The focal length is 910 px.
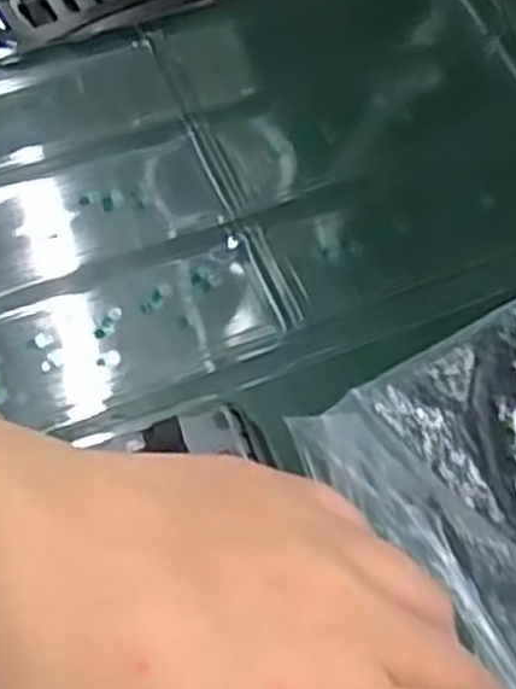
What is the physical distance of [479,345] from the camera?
0.286m

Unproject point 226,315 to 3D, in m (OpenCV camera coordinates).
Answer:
(-0.010, -0.010, 0.283)

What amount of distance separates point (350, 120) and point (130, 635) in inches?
7.79

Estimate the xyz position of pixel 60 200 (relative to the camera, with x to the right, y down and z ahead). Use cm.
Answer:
(-6.3, -4.6, 28.5)

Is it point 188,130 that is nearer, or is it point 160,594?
point 160,594

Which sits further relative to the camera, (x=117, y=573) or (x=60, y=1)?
(x=60, y=1)

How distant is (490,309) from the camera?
0.296 m

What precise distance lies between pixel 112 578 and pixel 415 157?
0.192 m

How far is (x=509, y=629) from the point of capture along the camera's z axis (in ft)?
0.759

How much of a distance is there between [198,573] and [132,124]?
171mm

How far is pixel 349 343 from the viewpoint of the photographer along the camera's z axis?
0.940ft

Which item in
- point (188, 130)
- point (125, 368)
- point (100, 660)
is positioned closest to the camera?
point (100, 660)

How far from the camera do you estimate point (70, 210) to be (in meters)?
0.285

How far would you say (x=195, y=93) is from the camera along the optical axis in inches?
11.98

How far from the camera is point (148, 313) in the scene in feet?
0.910

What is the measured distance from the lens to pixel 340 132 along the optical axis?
0.307 metres

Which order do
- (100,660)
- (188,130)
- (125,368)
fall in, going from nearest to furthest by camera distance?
(100,660)
(125,368)
(188,130)

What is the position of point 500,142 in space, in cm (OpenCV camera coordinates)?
(8.4, -7.1, 32.2)

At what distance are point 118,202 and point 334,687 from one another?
0.166 metres

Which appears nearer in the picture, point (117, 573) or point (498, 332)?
point (117, 573)

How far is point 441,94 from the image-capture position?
0.323 metres

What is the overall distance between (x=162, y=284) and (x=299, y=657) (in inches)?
5.39

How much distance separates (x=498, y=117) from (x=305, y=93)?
0.069 metres
